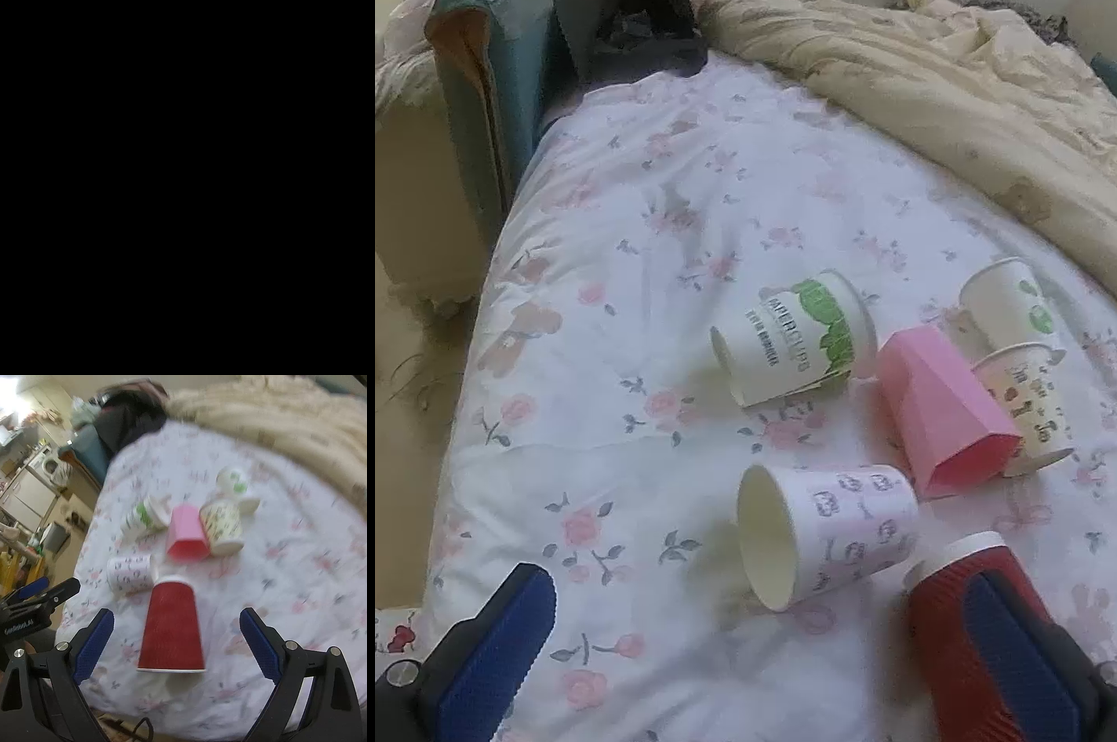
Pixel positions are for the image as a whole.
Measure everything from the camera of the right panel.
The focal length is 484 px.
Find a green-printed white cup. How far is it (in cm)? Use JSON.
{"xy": [794, 337], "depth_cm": 26.0}
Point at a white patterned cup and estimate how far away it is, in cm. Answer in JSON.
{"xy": [822, 529], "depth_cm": 19.5}
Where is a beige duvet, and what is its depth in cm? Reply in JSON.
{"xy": [1108, 134], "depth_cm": 60.8}
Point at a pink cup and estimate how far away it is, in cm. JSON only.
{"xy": [944, 408], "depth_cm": 25.4}
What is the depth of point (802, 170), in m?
0.453
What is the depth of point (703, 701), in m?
0.200
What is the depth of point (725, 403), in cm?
29.0
